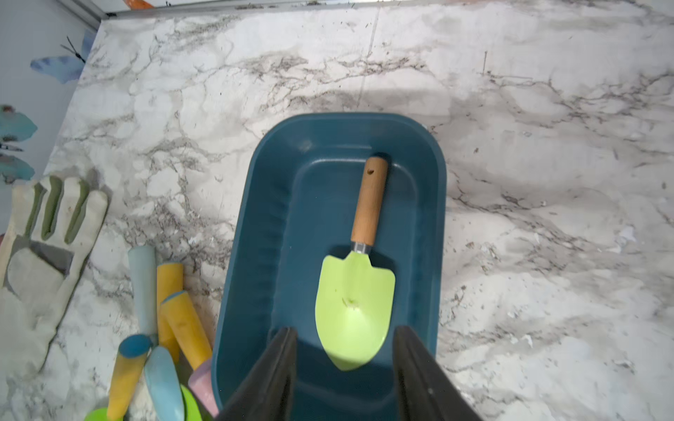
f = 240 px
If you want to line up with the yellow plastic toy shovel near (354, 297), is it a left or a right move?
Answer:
Right
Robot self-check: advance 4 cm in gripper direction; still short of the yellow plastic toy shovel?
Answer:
Yep
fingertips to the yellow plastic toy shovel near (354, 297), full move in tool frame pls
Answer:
Right 1.3 cm, down 7.6 cm, forward 9.7 cm
